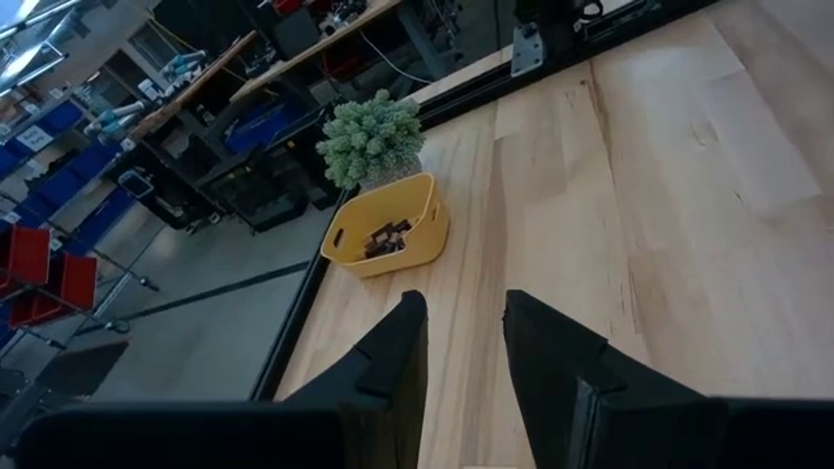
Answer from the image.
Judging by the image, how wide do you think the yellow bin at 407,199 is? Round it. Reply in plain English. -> The width of the yellow bin at 407,199 is 16 centimetres.
